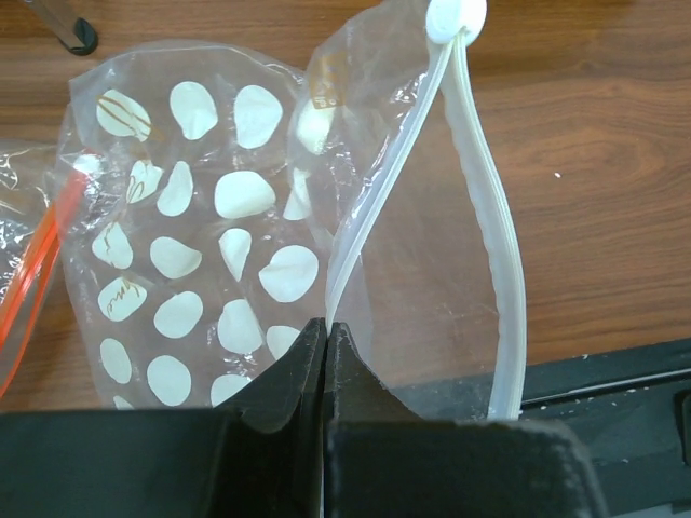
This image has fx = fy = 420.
<question>Estimate depth: the point at (73,389). Use m. A rough figure will do.</question>
<answer>0.30 meters</answer>
<question>How far is the point at (119,479) from where the picture was taken, in m? A rough figure will do.</question>
<answer>0.03 meters</answer>
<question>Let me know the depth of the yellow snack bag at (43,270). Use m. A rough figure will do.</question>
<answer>The camera can't see the yellow snack bag from here.</answer>
<question>Find the distance between the dotted zip-top bag at (206,206) and the camera. Use m. A rough figure will do.</question>
<answer>0.29 meters</answer>
